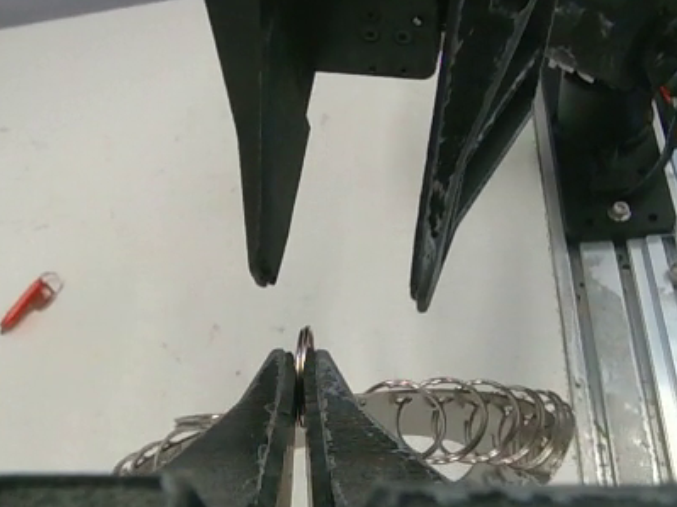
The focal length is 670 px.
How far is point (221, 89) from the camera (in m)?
0.614
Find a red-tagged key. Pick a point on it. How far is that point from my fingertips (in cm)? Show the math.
Where the fingertips would meet: pixel (304, 363), depth ≈ 14.9 cm
Red-tagged key: pixel (44, 289), depth ≈ 53.3 cm
Ahead = object depth - fingertip depth = 53.3 - 14.9 = 38.4 cm
Right of the fingertips ≈ -20.9 cm
Down from the fingertips ≈ -1.3 cm
Distance = sqrt(ahead^2 + right^2 + down^2) = sqrt(38.4^2 + (-20.9)^2 + (-1.3)^2) = 43.7 cm
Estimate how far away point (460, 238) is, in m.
0.473
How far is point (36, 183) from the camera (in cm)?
60.6
